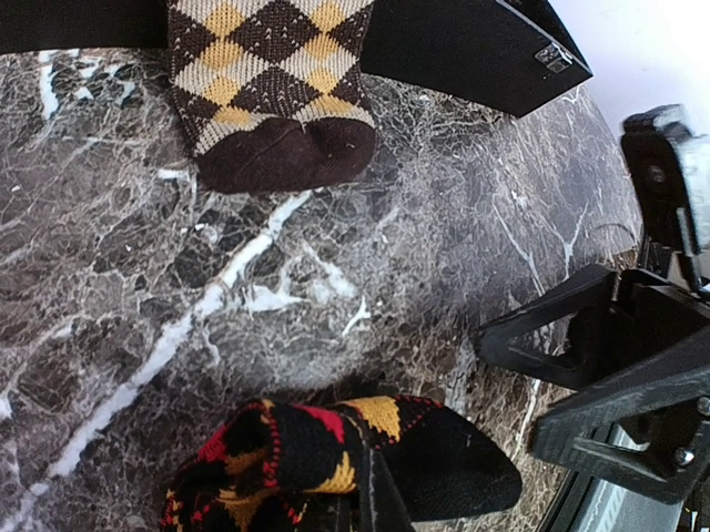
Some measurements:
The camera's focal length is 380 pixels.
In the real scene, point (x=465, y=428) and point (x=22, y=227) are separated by 16 cm, point to point.
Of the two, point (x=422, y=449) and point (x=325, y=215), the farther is point (x=325, y=215).
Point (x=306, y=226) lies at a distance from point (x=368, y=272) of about 3 cm.
